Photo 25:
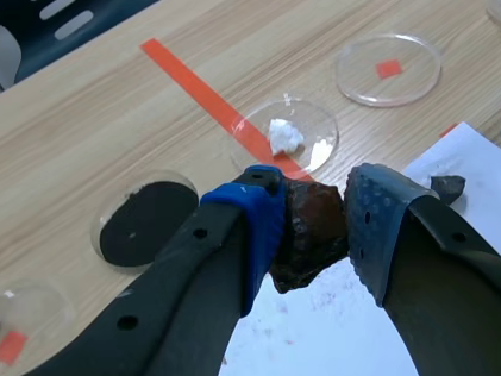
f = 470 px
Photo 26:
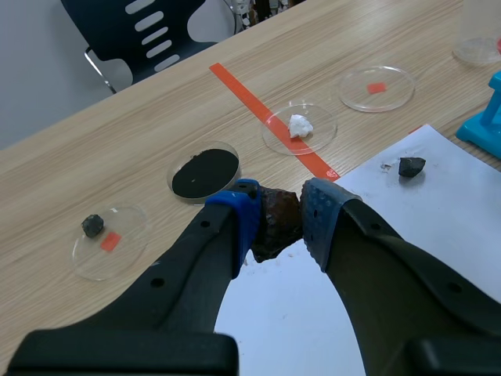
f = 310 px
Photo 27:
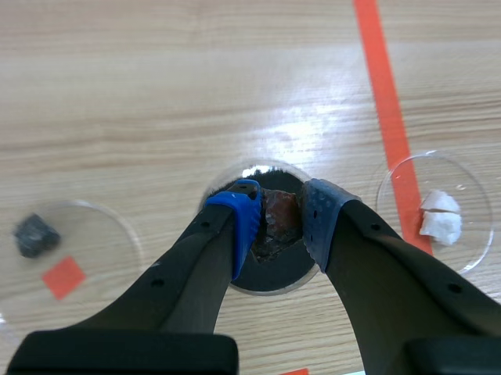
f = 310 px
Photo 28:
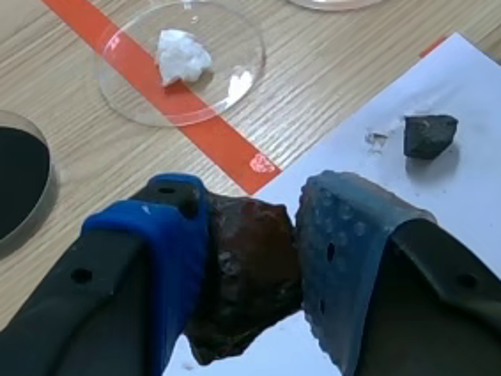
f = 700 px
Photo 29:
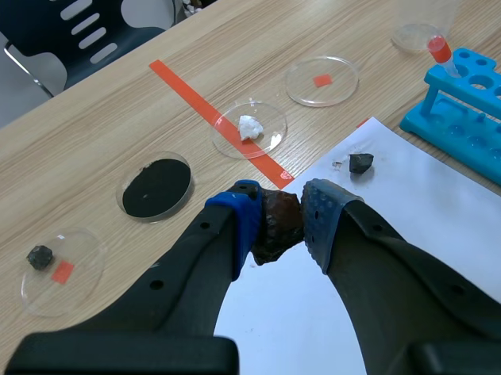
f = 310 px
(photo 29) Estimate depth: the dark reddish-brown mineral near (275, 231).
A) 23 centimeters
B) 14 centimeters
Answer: B)
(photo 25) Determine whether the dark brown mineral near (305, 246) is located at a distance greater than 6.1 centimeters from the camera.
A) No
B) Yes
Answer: B)
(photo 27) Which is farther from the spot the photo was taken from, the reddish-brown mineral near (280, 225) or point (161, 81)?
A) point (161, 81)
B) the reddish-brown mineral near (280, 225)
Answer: A)
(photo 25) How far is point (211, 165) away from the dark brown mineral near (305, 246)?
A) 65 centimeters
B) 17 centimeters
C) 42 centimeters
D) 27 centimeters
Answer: D)
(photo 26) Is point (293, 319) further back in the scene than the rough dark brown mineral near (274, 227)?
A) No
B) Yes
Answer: B)
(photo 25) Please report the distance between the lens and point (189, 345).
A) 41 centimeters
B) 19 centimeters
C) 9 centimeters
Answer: C)
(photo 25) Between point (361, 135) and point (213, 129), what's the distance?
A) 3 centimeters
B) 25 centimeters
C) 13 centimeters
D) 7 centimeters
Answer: C)
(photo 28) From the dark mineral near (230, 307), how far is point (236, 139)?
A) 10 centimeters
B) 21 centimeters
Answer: B)
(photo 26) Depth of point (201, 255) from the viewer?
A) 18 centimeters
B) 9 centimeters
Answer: B)
